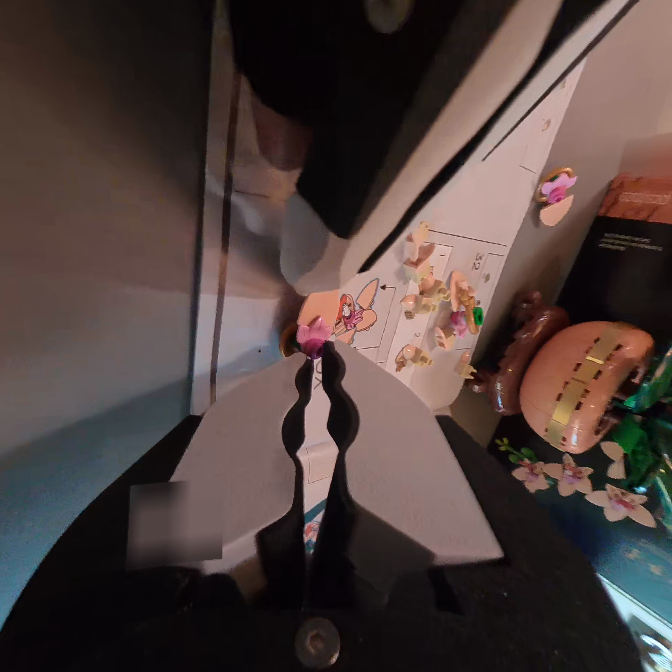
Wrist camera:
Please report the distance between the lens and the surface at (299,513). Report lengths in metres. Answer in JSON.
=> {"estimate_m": 0.070}
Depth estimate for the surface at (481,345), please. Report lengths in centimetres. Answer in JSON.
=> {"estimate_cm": 24.9}
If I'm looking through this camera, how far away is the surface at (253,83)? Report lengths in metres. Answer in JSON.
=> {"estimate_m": 0.071}
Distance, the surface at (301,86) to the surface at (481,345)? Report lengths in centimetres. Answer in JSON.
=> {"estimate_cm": 21.3}
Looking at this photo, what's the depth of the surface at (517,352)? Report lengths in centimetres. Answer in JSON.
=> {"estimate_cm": 23.3}
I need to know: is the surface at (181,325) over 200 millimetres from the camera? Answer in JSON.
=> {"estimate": false}
